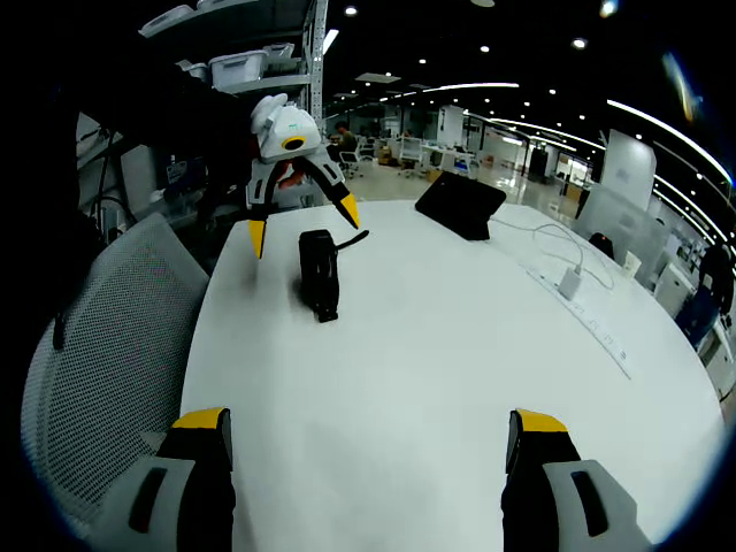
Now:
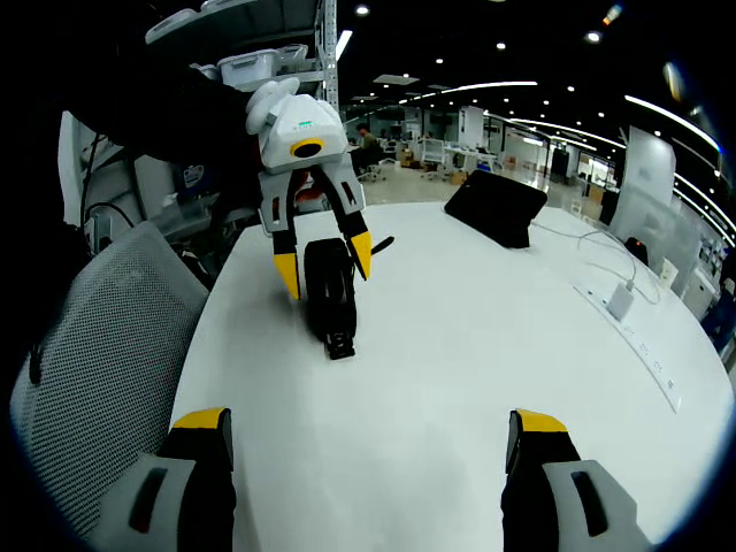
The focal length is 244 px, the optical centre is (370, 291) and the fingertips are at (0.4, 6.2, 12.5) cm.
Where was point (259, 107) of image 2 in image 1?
[260, 115]
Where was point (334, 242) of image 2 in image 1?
[321, 232]
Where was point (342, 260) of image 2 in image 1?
[329, 246]
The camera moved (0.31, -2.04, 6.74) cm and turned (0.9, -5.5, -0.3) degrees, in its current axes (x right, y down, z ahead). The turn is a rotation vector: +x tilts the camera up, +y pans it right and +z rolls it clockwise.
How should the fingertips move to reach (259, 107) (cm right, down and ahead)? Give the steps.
In image 1: (260, 115)
Lens distortion: too large to triangulate
Estimated depth: about 14.3 cm
Right of the camera: about -9.2 cm
Down from the camera: about -15.3 cm
From the fingertips = (right, down, depth) - fingertips = (-9.2, -15.3, 14.3) - (0.4, 6.2, 12.5) = (-9.6, -21.5, 1.8) cm
Is that point where the fingertips would close? no
